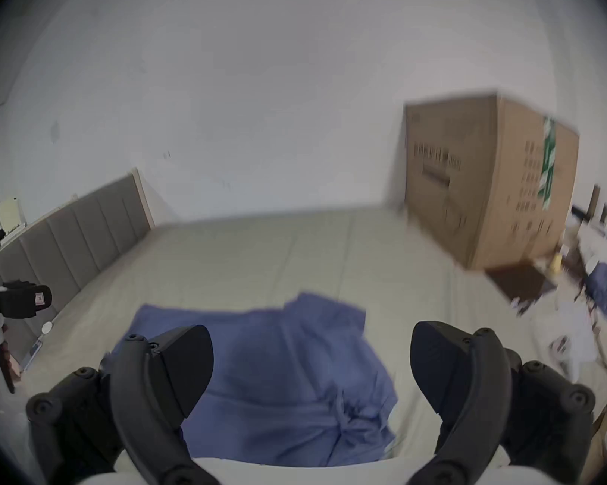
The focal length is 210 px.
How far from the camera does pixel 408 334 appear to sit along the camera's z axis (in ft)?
1.267

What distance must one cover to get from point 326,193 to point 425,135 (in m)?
0.548

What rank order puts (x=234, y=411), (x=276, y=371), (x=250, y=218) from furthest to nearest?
(x=250, y=218)
(x=276, y=371)
(x=234, y=411)

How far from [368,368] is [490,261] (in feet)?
1.658

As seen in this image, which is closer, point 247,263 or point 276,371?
point 276,371

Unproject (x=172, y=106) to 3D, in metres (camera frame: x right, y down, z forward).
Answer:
(-0.704, -0.707, 0.829)

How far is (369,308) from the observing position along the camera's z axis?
1.540 ft

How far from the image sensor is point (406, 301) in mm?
467

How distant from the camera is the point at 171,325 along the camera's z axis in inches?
17.94

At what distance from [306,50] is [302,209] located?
788 millimetres

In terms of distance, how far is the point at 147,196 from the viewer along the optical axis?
1094 mm

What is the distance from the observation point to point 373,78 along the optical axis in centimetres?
73.8

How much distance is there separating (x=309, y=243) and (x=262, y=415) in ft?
1.889

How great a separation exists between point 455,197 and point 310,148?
662mm

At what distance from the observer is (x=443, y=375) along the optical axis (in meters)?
0.060

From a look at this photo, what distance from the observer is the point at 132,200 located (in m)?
0.968

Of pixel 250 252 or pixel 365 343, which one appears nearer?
pixel 365 343

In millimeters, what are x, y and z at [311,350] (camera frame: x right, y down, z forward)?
(15, 213, 383)

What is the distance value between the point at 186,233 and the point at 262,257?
1.804ft

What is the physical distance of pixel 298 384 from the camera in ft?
1.072

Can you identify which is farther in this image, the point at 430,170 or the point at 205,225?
the point at 205,225

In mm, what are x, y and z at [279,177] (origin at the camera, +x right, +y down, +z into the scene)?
(-121, -320, 1013)

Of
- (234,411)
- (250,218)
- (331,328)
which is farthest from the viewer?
(250,218)
